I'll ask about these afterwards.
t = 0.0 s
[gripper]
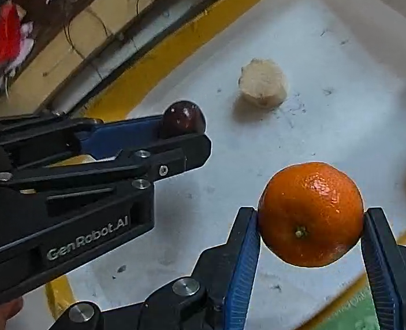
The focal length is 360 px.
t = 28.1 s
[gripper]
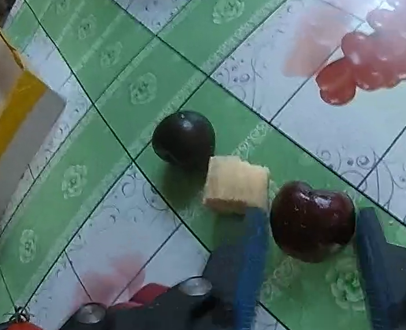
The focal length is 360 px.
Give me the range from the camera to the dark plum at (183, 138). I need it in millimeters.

approximately 151 mm

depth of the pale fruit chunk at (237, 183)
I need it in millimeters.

approximately 130 mm

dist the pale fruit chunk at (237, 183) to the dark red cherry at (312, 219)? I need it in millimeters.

approximately 32 mm

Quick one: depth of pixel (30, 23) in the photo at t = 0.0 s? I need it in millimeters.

approximately 1714 mm

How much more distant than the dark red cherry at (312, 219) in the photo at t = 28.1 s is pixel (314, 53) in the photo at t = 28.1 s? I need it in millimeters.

approximately 45 mm

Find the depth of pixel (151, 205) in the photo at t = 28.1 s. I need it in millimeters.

approximately 173 mm

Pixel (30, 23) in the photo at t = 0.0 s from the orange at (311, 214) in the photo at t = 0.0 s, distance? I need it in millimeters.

approximately 2055 mm

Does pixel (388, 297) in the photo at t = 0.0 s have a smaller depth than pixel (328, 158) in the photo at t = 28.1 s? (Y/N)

Y

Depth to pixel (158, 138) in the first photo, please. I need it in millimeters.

approximately 208 mm

